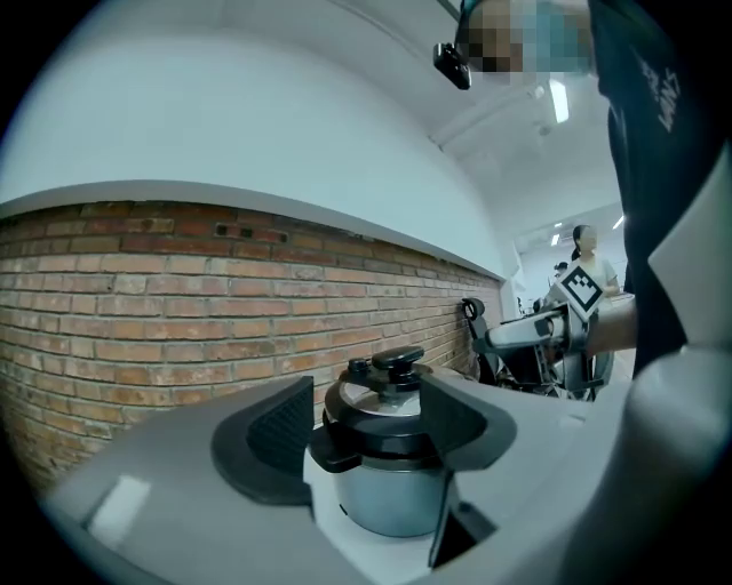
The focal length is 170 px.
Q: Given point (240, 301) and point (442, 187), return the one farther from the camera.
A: point (442, 187)
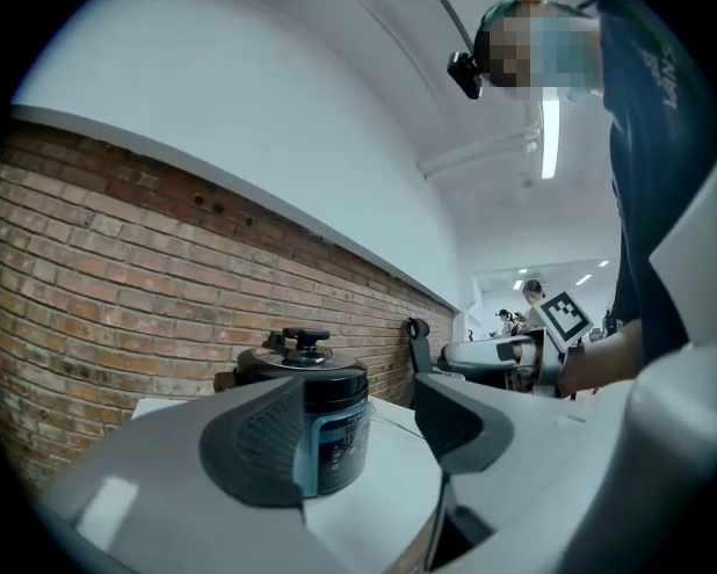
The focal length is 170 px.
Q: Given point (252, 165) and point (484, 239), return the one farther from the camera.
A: point (484, 239)
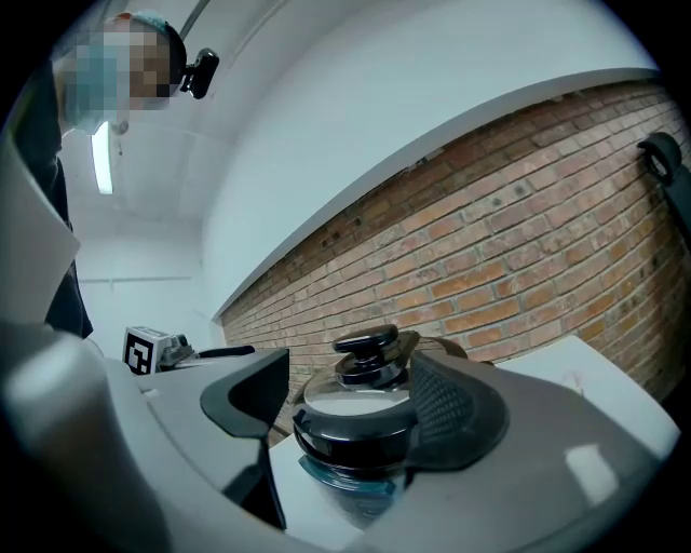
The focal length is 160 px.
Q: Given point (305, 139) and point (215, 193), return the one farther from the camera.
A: point (215, 193)
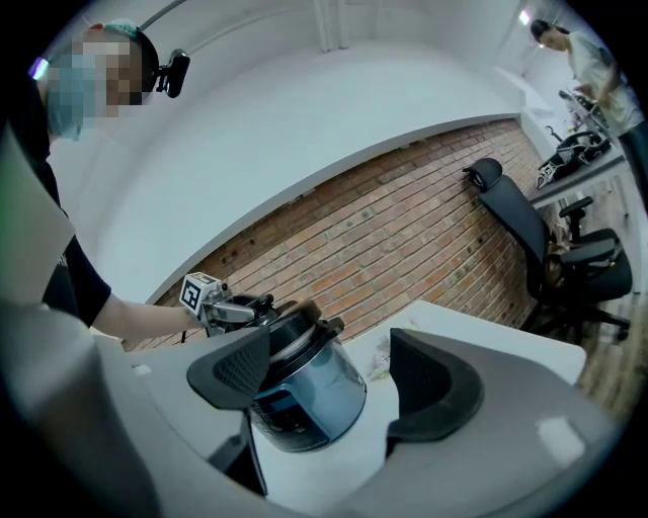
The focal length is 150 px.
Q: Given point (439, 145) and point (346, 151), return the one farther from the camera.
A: point (439, 145)
